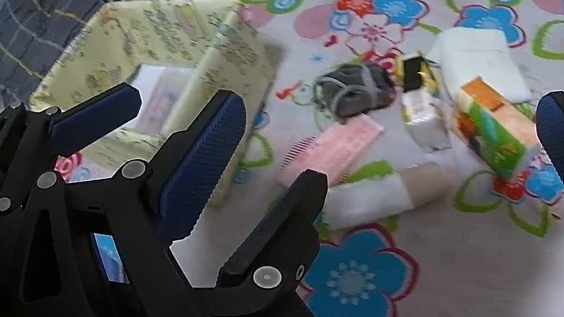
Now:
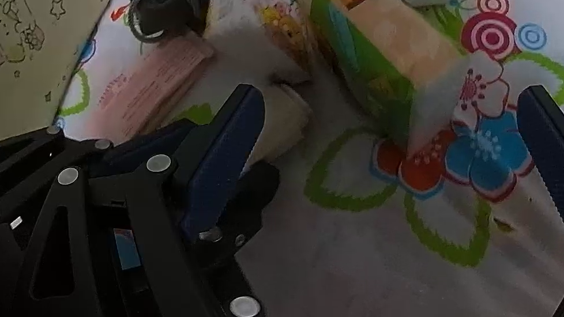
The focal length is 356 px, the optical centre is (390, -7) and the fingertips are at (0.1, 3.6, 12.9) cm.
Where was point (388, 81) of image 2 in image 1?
[512, 145]
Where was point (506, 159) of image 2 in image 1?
[556, 185]
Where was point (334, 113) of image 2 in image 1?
[466, 163]
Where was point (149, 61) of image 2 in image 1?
[336, 133]
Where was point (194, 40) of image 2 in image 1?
[367, 120]
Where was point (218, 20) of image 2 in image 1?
[416, 115]
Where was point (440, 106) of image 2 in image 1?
[527, 158]
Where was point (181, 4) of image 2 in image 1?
[365, 99]
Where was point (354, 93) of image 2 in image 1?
[482, 152]
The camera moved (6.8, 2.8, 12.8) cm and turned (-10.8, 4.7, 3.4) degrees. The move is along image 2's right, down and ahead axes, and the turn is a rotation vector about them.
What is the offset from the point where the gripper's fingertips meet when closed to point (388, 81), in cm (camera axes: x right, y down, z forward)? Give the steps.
In image 1: (512, 145)
Lens distortion: too large to triangulate
Estimated depth ~ 10.3 cm
Right of the camera = (x - centre x) * depth / focal length = (388 - 390) * 10.3 / 356 = -0.1 cm
Down from the camera = (y - centre y) * depth / focal length = (81 - (-7)) * 10.3 / 356 = 2.5 cm
From the fingertips = (right, down, depth) - fingertips = (-0.1, 2.5, 10.3) - (0.1, 3.6, 12.9) = (-0.2, -1.1, -2.6) cm
Would closing now pinch that exact spot? maybe
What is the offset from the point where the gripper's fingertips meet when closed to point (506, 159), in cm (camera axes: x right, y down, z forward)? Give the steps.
In image 1: (556, 185)
Lens distortion: too large to triangulate
Estimated depth ~ 12.5 cm
Right of the camera ~ 4.6 cm
Down from the camera ~ 6.6 cm
From the fingertips = (right, down, depth) - fingertips = (4.6, 6.6, 12.5) - (0.1, 3.6, 12.9) = (4.5, 3.0, -0.4) cm
Would closing now pinch that exact spot? no
